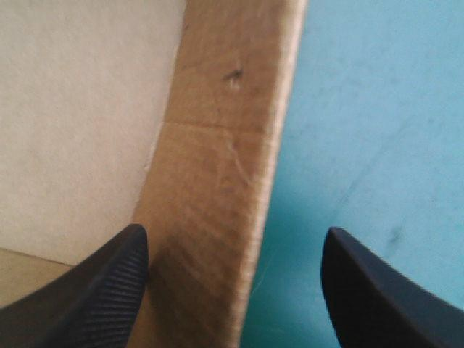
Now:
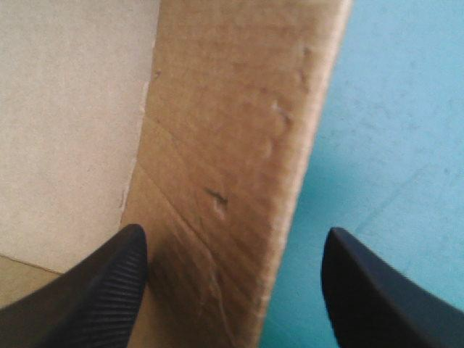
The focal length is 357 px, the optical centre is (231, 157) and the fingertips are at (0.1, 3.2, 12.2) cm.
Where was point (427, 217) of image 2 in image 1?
[417, 168]
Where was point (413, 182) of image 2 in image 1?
[400, 134]
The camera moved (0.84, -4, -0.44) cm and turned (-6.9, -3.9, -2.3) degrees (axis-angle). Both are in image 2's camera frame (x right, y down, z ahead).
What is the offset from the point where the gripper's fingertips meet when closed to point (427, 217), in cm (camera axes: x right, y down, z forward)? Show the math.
Same point in image 1: (417, 168)
Lens distortion: small
Corrected for the turn = (417, 168) rotated by (6.9, 3.9, 2.3) degrees = (450, 133)
Shift in y = 133 - 217 = -84 px
Pixels from centre = 133 - 157 = -24 px
Depth = (focal length * move down - pixels from centre * move ahead) / shift = (357 * (-4) - (-24) * (-0.44)) / (-84) = (-1428 - 10.56) / (-84) = -1438.56 / (-84) = 17.1 cm
Right of the camera = (x - centre x) * depth / focal length = (427 - 231) * 17.1 / 357 = 9.4 cm
Down from the camera = (y - centre y) * depth / focal length = (217 - 157) * 17.1 / 357 = 2.9 cm
From the fingertips = (right, down, depth) - fingertips = (9.4, 2.9, 17.1) - (0.1, 3.2, 12.2) = (9.3, -0.3, 4.9) cm
Would the fingertips close on that exact spot? no
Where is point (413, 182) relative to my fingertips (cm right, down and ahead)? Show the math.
Same point in image 1: (400, 134)
Lens distortion: small
Corrected for the turn = (400, 134) rotated by (6.9, 3.9, 2.3) degrees = (435, 96)
Shift in y = 96 - 182 = -86 px
Pixels from centre = 96 - 157 = -61 px
Depth = (focal length * move down - pixels from centre * move ahead) / shift = (357 * (-4) - (-61) * (-0.44)) / (-86) = (-1428 - 26.84) / (-86) = -1454.84 / (-86) = 16.9 cm
Right of the camera = (x - centre x) * depth / focal length = (413 - 231) * 16.9 / 357 = 8.6 cm
Down from the camera = (y - centre y) * depth / focal length = (182 - 157) * 16.9 / 357 = 1.2 cm
From the fingertips = (right, down, depth) - fingertips = (8.6, 1.2, 16.9) - (0.1, 3.2, 12.2) = (8.5, -2.0, 4.7) cm
Would the fingertips close on that exact spot? no
